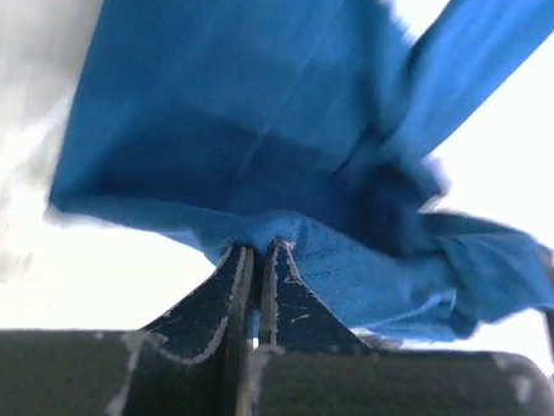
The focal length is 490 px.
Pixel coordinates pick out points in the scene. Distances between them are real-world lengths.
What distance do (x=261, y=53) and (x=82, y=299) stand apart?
0.162 m

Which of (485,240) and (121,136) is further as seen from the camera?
(485,240)

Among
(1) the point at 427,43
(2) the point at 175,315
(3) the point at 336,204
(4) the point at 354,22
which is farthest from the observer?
(3) the point at 336,204

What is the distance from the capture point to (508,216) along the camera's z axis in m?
0.531

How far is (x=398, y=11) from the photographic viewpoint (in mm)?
208

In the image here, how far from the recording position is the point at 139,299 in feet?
0.955

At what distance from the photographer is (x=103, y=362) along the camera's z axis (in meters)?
0.033

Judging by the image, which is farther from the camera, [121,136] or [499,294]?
[499,294]

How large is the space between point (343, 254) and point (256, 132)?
2.98 inches

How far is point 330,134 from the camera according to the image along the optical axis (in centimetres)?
24.8

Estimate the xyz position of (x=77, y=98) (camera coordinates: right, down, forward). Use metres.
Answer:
(-0.069, -0.037, 0.168)

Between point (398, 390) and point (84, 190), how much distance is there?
0.628ft

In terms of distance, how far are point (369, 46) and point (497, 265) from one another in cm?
12.0

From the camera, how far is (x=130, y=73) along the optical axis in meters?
0.171

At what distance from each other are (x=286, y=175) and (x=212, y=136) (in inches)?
2.01

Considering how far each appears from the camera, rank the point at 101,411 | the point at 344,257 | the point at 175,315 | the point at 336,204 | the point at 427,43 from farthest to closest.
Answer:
the point at 336,204 > the point at 427,43 > the point at 344,257 > the point at 175,315 > the point at 101,411

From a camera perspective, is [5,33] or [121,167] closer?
[5,33]

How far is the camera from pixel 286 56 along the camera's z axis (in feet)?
0.653

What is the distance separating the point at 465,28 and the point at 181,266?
19.5 centimetres

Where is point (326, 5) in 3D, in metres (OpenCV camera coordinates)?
(0.019, -0.078, 0.187)

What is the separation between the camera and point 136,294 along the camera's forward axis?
0.285 meters

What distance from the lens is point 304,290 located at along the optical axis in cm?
10.2

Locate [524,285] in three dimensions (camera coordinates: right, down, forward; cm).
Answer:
(12.0, 3.7, 23.7)
